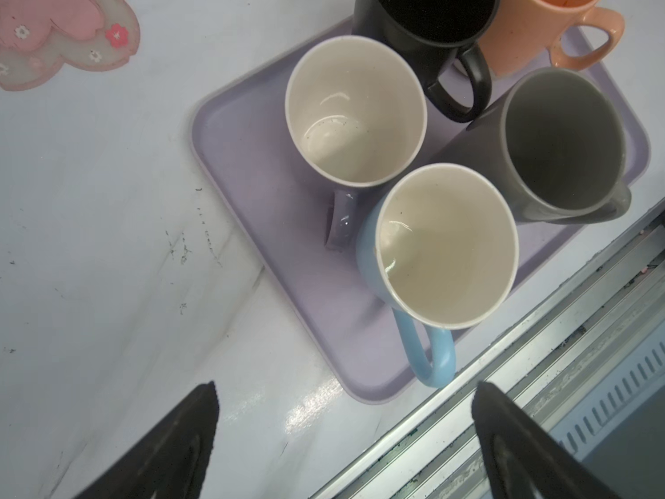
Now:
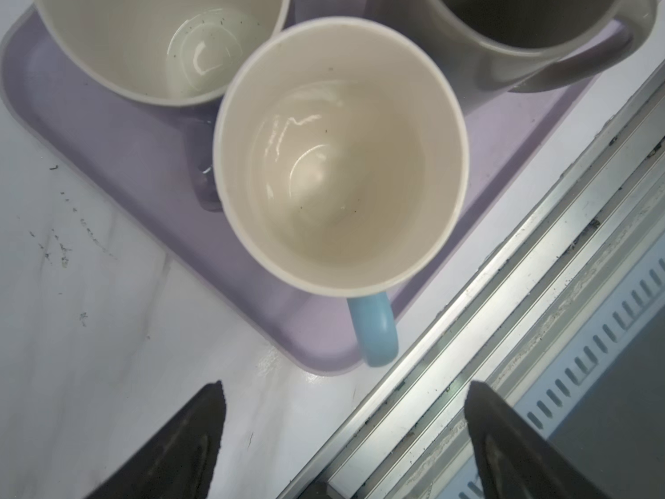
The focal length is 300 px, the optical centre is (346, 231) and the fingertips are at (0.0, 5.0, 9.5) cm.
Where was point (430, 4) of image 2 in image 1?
[508, 168]
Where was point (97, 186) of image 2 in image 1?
[233, 210]
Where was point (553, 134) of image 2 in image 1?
[556, 254]
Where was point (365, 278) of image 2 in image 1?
[434, 317]
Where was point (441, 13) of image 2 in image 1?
[514, 175]
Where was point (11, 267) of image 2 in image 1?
[143, 254]
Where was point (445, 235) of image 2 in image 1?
[497, 305]
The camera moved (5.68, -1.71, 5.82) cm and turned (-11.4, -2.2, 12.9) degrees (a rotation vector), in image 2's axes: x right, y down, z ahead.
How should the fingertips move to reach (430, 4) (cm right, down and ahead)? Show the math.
Same point in image 1: (508, 168)
Lens distortion: small
Without the rotation = (508, 168) rotated by (11.4, 2.2, -12.9) degrees = (509, 59)
Parallax in x = 509 − 430 = 79 px
Pixels from centre = 509 − 346 = 163 px
Depth = (focal length × move right − pixels from centre × move ahead) ÷ parallax = (300 × 5.68 − 163 × 5.82) ÷ 79 = (1704 − 948.66) ÷ 79 = 755.34 ÷ 79 = 9.6 cm
Right of the camera ≈ 2.6 cm
Down from the camera ≈ -6.9 cm
From the fingertips = (right, down, depth) − fingertips = (2.6, -6.9, 9.6) − (0.0, 5.0, 9.5) = (2.6, -11.9, 0.1) cm
Is that point where the fingertips would close? no
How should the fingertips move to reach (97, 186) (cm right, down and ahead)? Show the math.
Same point in image 1: (233, 210)
Lens distortion: small
Without the rotation = (233, 210) rotated by (11.4, 2.2, -12.9) degrees = (235, 175)
Parallax in x = 235 − 97 = 138 px
Pixels from centre = 235 − 346 = -111 px
Depth = (focal length × move right − pixels from centre × move ahead) ÷ parallax = (300 × 5.68 − (-111) × 5.82) ÷ 138 = (1704 − (-646.02)) ÷ 138 = 2350.02 ÷ 138 = 17.0 cm
Right of the camera ≈ -14.2 cm
Down from the camera ≈ -2.4 cm
From the fingertips = (right, down, depth) − fingertips = (-14.2, -2.4, 17.0) − (0.0, 5.0, 9.5) = (-14.2, -7.4, 7.5) cm
Is that point where the fingertips would close? no
